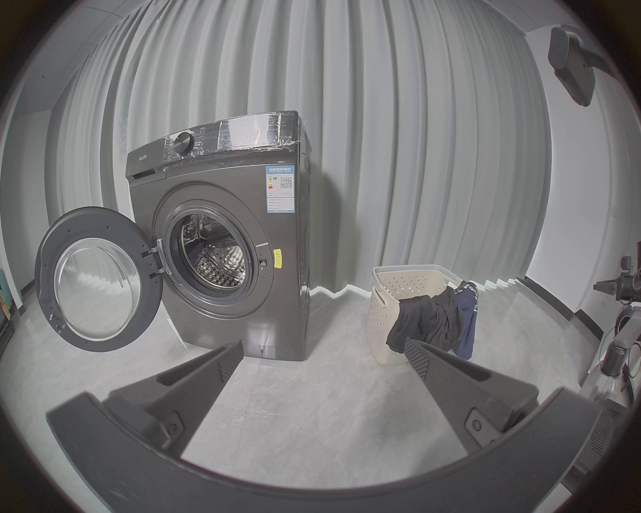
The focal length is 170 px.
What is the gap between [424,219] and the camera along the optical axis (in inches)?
37.17

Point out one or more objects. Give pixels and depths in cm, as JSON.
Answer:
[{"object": "steel drum", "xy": [213, 257], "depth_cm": 75.7}]

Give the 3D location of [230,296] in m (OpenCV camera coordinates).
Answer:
(-0.284, 0.130, 0.510)

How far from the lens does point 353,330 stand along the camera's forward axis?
2.686ft

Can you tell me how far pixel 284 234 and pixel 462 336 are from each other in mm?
725

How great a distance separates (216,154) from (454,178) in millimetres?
1218

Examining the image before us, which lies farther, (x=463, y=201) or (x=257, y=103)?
(x=463, y=201)

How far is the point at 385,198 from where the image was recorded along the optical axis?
2.783ft

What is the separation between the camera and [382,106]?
68.1 cm

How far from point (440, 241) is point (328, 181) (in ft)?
2.695

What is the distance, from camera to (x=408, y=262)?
108.2cm

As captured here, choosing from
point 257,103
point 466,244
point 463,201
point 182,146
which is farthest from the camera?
point 466,244

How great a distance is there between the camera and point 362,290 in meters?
1.103

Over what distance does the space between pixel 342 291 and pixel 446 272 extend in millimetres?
626

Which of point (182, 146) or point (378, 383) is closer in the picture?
point (182, 146)

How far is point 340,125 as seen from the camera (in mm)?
723

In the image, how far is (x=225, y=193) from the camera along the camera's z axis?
1.265 ft

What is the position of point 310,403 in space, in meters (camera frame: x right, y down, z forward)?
(-0.033, 0.510, 0.490)
